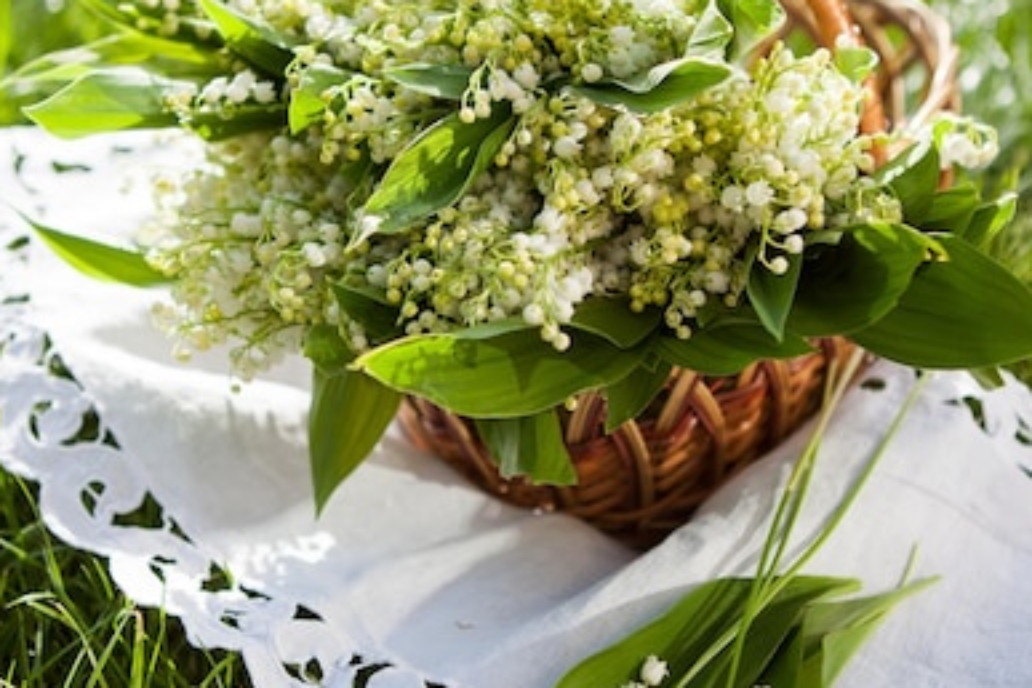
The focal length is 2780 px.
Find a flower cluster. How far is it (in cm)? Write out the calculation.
Location: (505, 65)
Edges: (126, 17), (894, 209)
Span in pixels = sqrt((894 - 126)^2 + (209 - 17)^2) = 792 px
Actual span ≈ 29.8 cm
Distance from the camera = focal length * actual span / span in pixels = 2780 * 29.8 / 792 = 104.6 cm
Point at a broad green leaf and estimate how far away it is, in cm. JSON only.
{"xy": [625, 662], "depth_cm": 105.5}
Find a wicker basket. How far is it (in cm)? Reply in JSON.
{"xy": [769, 390], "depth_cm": 114.6}
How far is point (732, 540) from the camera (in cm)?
111.7
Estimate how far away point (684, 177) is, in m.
1.041
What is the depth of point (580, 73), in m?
1.032
